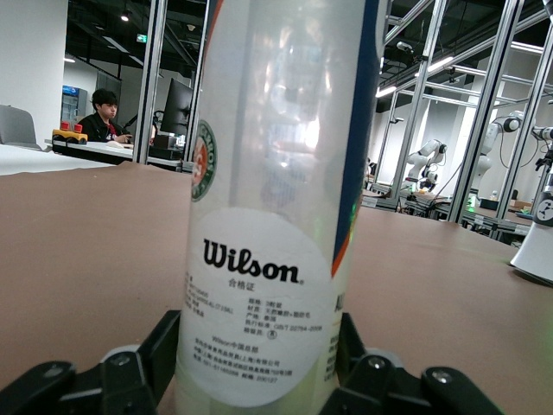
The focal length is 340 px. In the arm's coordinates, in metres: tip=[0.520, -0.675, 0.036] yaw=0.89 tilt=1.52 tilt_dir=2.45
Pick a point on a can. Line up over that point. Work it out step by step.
Can: pixel (287, 99)
Spot straight below the gripper: (245, 408)
Gap right in the image ≈ -0.005 m, after correcting for the viewing angle (in raw pixels, the point is right of the landing spot)
Gap up in the image ≈ -0.040 m, after correcting for the viewing angle (in raw pixels, the point is above the landing spot)
Image right, in the arm's axes = (cos(yaw), sin(yaw)) = (cos(0.89), sin(0.89)) = (0.629, 0.777)
Image up, in the arm's axes = (-sin(yaw), cos(yaw)) = (-0.777, 0.629)
Move = gap right · image right + gap up · image up = -0.005 · (0.629, 0.777) + (-0.040) · (-0.777, 0.629) = (0.028, -0.029) m
New position = tip + move = (0.520, -0.675) + (0.028, -0.029) = (0.548, -0.704) m
Length of the move = √(0.028² + (-0.029)²) = 0.040 m
Lined up before moving (within 0.02 m)? 0.040 ≥ 0.02, so no
